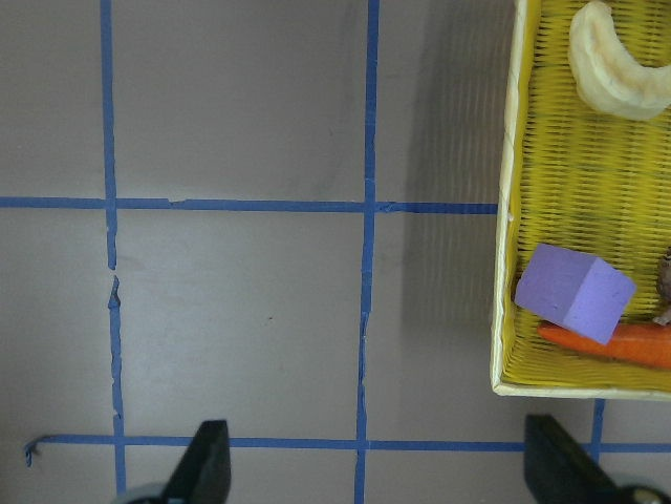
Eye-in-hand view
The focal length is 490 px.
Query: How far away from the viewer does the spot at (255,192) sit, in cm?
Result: The depth is 46.3 centimetres.
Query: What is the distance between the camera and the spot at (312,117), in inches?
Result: The spot at (312,117) sits about 17.8 inches away.
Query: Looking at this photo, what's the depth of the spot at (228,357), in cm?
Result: 48.5 centimetres from the camera.
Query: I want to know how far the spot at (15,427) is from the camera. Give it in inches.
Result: That's 19.6 inches.
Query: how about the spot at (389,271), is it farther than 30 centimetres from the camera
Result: Yes
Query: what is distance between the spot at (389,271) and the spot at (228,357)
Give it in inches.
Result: The distance is about 7.2 inches.
